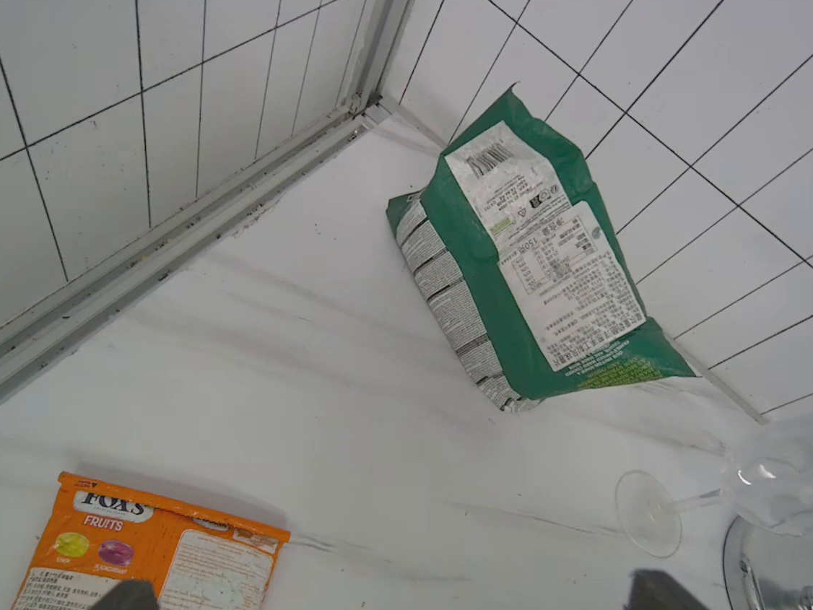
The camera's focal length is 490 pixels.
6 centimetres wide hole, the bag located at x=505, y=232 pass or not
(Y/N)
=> N
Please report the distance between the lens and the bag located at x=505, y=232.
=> Maybe 371 millimetres.
